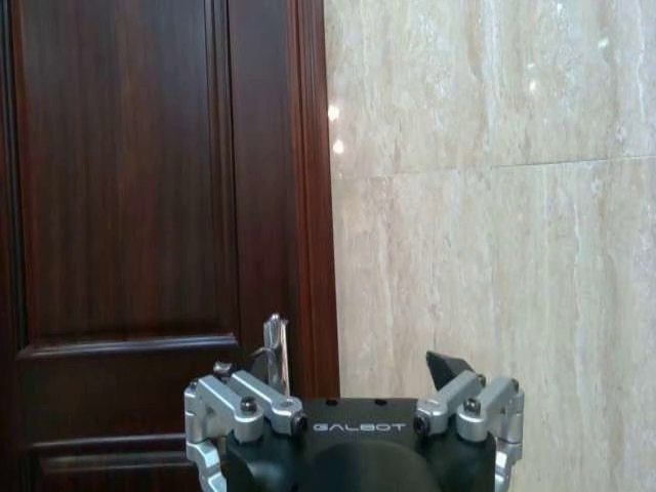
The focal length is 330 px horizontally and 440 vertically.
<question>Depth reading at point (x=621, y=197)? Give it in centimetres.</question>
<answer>About 48.3 cm.</answer>
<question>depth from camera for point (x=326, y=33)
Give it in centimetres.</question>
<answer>About 50.8 cm.</answer>
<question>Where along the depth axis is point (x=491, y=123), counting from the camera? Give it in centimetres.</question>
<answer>About 49.1 cm.</answer>
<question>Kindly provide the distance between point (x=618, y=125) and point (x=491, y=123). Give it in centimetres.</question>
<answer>About 18.2 cm.</answer>
